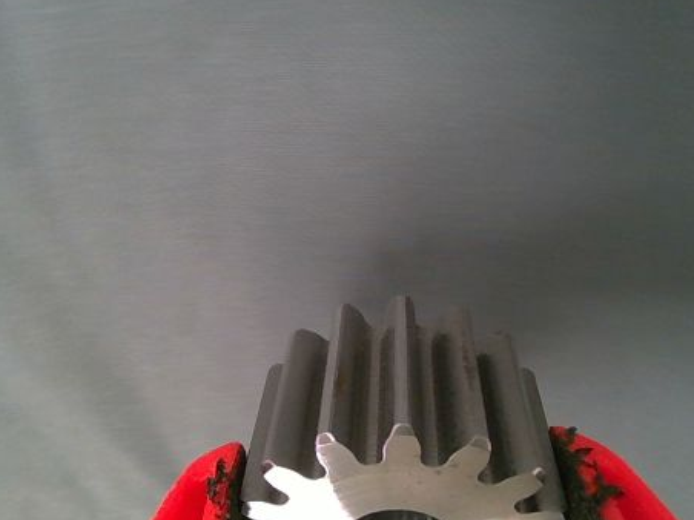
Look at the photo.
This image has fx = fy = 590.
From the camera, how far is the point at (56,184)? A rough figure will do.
about 124 mm
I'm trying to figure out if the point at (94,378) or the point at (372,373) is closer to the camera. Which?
the point at (372,373)
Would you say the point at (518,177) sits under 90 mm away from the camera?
no
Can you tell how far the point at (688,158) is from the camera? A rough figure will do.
about 123 mm
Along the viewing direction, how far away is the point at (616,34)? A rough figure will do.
about 112 mm
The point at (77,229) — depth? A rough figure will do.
about 129 mm
